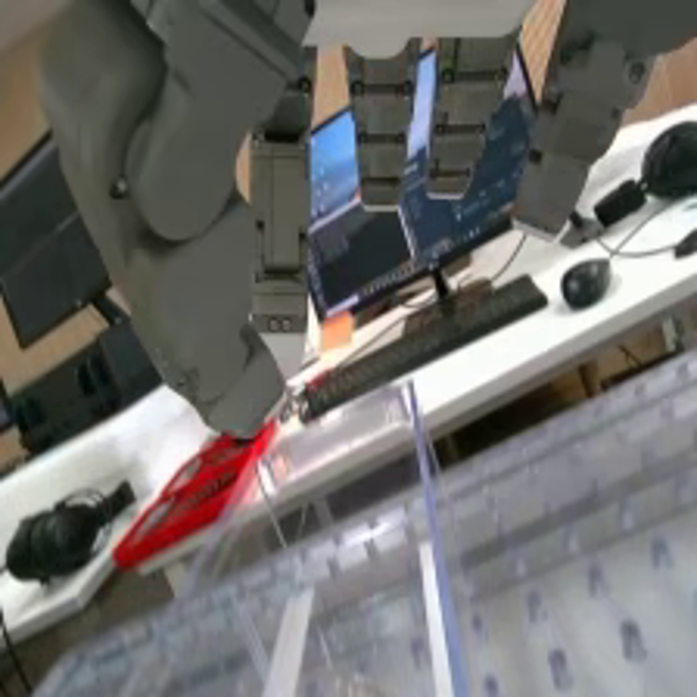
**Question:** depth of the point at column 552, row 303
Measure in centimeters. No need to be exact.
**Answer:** 66 cm, roughly.

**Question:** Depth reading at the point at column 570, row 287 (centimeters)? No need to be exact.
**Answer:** Approximately 59 cm.

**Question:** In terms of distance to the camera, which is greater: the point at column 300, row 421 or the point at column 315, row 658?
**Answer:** Probably the point at column 300, row 421.

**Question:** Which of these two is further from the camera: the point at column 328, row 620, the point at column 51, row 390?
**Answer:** The point at column 51, row 390.

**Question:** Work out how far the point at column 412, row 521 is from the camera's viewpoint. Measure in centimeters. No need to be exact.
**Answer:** Somewhere near 25 cm.

